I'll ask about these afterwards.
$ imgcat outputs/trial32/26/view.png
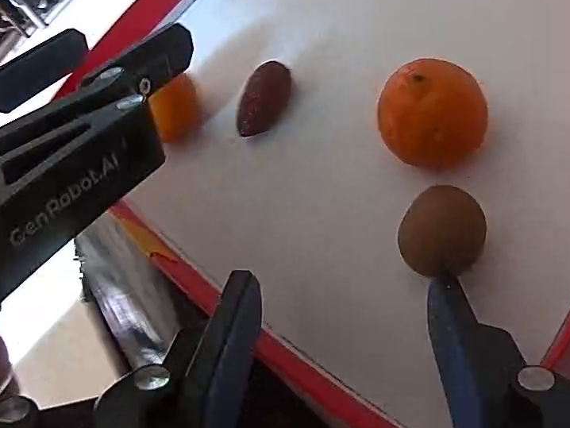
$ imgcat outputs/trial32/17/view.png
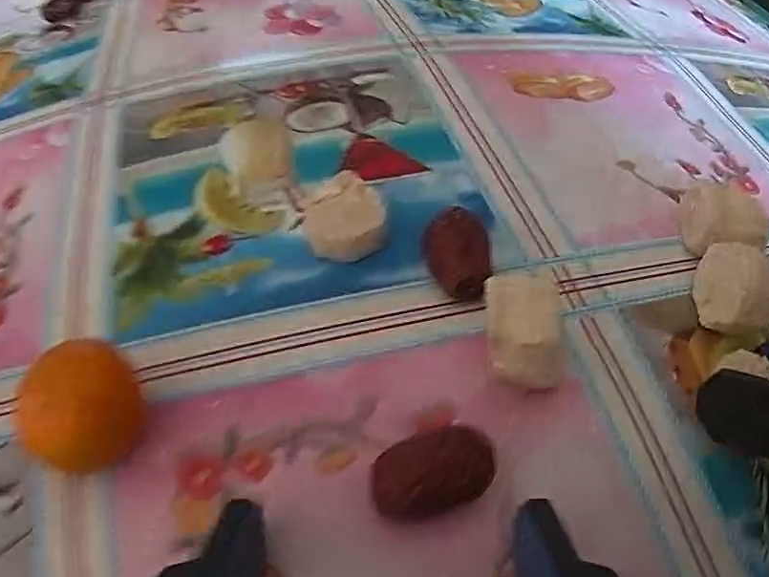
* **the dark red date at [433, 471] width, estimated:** 1.7 centimeters.
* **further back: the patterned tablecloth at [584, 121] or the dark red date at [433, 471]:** The patterned tablecloth.
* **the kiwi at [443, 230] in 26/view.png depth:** 11.5 centimeters.
